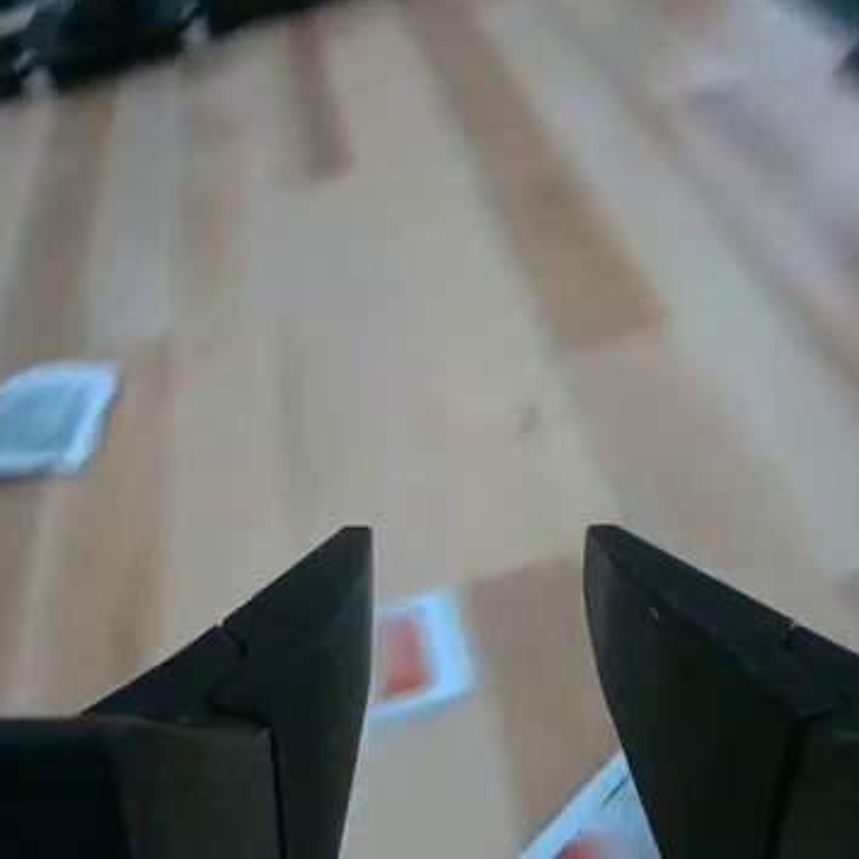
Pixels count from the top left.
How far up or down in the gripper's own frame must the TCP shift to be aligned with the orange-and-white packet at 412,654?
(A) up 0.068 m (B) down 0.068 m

(B) down 0.068 m

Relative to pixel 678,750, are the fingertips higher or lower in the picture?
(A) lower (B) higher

(B) higher

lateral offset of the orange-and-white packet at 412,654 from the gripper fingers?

Left 0.010 m

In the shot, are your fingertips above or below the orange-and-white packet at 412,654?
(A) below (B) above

(B) above

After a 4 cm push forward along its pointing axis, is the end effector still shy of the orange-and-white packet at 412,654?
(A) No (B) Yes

(B) Yes

